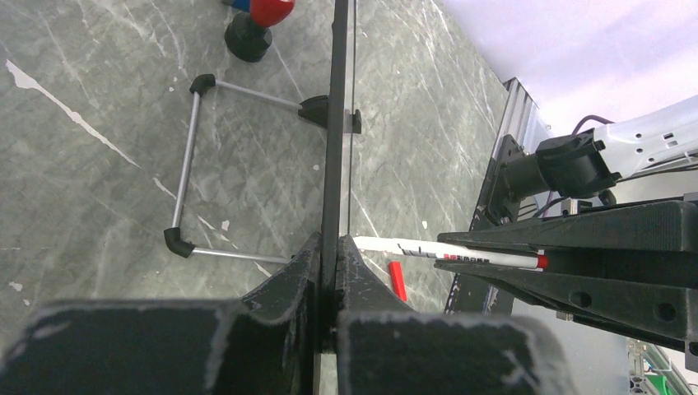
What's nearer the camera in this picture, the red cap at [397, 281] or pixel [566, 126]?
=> That would be the red cap at [397, 281].
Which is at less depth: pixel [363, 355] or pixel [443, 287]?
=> Pixel [363, 355] is nearer the lens.
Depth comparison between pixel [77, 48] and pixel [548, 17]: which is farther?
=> I think pixel [548, 17].
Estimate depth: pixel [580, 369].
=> Pixel [580, 369] sits about 57.4 centimeters away.
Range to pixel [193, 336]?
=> The depth is 3.2 centimeters.
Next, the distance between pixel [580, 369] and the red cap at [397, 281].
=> About 43.1 centimeters.
